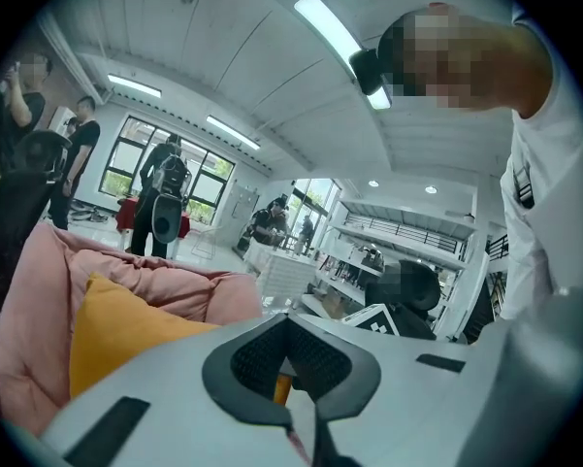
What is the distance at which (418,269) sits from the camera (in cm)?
50.1

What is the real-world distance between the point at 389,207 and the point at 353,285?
4.500 ft

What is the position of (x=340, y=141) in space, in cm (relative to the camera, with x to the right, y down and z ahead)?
(88.5, -164.3, 232.8)

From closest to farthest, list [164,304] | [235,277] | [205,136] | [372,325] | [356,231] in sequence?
1. [372,325]
2. [164,304]
3. [235,277]
4. [356,231]
5. [205,136]

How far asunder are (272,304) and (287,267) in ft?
2.461

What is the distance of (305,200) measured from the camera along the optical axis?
5874mm

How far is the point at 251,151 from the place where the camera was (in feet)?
12.979

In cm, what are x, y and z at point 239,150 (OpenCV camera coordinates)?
(-157.1, -254.5, 401.5)

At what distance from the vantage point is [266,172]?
480.2 centimetres

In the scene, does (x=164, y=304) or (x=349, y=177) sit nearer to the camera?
(x=164, y=304)

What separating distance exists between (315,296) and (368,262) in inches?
45.61

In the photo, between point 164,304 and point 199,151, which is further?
point 199,151

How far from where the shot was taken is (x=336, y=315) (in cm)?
191.7

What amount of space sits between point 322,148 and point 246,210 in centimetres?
281.2

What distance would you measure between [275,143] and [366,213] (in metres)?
2.267

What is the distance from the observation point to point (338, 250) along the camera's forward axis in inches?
93.28

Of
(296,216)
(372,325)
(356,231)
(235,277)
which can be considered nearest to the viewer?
(372,325)

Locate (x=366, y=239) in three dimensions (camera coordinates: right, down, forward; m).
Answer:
(1.209, 0.086, 2.237)

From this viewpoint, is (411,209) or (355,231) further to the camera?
(355,231)

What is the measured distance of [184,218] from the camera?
1.586 meters

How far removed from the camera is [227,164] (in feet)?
13.948

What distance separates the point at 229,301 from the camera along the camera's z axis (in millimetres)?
344

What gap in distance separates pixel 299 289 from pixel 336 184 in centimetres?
571.3
